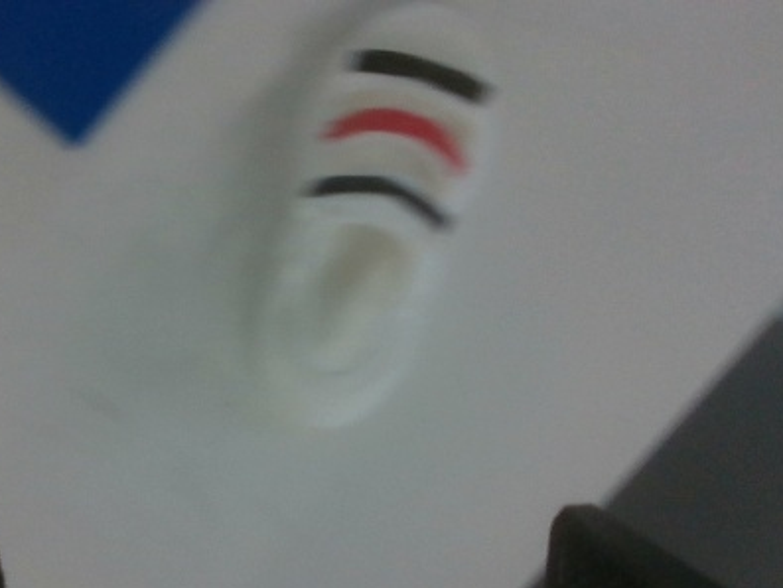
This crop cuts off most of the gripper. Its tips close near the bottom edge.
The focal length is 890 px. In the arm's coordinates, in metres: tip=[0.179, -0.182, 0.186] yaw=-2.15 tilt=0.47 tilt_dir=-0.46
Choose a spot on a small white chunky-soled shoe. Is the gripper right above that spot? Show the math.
Small white chunky-soled shoe: pixel (363, 235)
Spot straight below the gripper: (308, 491)
Offset right in the image ≈ 0.019 m
Offset up in the image ≈ 0.073 m
Image right, in the arm's axes = (cos(yaw), sin(yaw)) = (cos(-2.15), sin(-2.15)) = (-0.547, -0.837)
Image up, in the arm's axes = (-sin(yaw), cos(yaw)) = (0.837, -0.547)
Move = offset right * image right + offset up * image up = 0.019 * (-0.547, -0.837) + 0.073 * (0.837, -0.547) = (0.051, -0.056) m
New position = tip + move = (0.179, -0.182) + (0.051, -0.056) = (0.230, -0.238) m
Length of the move = sqrt(0.051^2 + (-0.056)^2) = 0.076 m
Lined up (within 0.02 m)? 0.076 >= 0.02, so no
